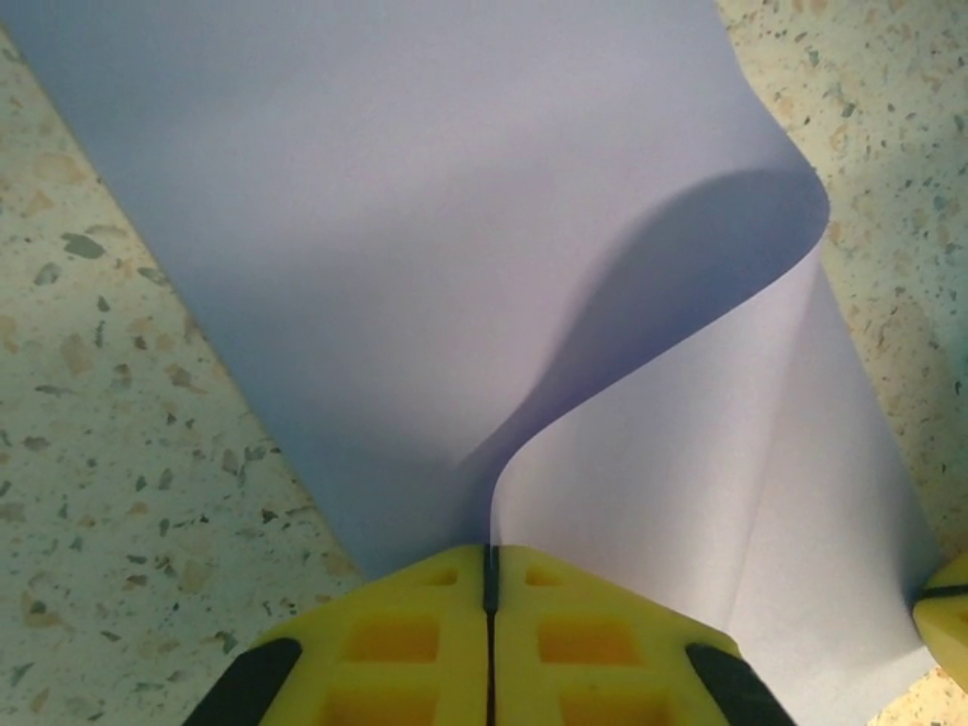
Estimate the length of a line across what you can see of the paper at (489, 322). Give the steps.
True size ≈ 10.1 cm
Endpoints: (286, 454), (782, 134)
Apparent size = √((782 - 286)² + (454 - 134)²) = 590 px
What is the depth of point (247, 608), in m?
0.09
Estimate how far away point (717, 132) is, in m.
0.10
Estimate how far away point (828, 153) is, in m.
0.11
